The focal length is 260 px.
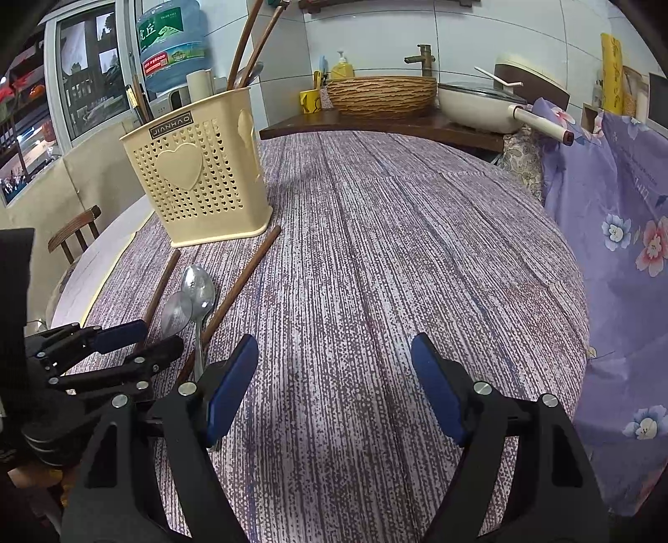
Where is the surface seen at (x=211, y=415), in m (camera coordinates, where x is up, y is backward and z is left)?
(-0.043, -0.061, 0.037)

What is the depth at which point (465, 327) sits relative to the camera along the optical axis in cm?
15.8

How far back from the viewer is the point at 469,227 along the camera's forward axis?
0.797 feet

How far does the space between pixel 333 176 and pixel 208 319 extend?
265mm

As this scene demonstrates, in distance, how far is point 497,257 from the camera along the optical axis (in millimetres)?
205

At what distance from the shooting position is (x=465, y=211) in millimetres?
263

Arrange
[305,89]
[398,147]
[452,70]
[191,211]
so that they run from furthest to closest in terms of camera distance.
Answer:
[305,89] → [452,70] → [398,147] → [191,211]

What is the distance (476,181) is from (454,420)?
357mm

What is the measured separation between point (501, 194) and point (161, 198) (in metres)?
0.430

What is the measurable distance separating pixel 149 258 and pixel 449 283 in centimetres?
33.8

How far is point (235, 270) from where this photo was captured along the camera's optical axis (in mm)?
230

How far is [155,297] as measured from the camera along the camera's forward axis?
209 millimetres

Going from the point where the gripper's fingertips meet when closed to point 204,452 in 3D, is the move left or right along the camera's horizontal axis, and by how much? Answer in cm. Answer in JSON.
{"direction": "left", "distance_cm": 3.5}

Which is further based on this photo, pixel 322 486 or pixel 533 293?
pixel 533 293

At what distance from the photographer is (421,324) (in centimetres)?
16.6

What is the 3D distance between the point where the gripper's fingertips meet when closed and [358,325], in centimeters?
4.6

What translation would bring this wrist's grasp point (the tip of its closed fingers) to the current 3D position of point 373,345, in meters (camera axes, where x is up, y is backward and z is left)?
(-0.012, -0.030, -0.024)

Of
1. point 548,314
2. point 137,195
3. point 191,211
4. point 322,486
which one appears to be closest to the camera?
point 322,486

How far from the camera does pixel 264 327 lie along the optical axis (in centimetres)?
18.0

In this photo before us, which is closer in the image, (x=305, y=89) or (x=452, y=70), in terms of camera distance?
(x=452, y=70)

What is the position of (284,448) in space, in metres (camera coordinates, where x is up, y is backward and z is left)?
(-0.098, -0.115, 0.028)

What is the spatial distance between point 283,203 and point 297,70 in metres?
0.956

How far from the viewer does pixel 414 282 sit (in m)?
0.196

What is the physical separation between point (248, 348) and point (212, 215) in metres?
0.199

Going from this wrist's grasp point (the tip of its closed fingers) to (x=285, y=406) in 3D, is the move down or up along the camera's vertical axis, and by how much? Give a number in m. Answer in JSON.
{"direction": "down", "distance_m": 0.044}

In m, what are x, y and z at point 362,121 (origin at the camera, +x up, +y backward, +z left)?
(0.438, -0.671, -0.081)

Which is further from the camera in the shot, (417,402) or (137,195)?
(137,195)
